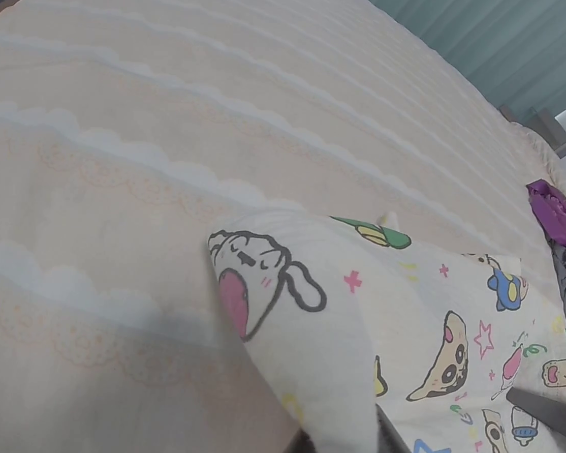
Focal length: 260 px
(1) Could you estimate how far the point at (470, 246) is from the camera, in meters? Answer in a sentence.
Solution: The camera is separated from the point at (470, 246) by 0.226 meters.
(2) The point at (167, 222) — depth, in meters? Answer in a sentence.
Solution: The point at (167, 222) lies at roughly 0.126 meters from the camera.
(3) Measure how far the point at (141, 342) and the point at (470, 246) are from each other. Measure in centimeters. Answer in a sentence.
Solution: Measured point to point, the point at (141, 342) and the point at (470, 246) are 28.3 centimeters apart.
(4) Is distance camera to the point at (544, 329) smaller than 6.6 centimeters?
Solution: no
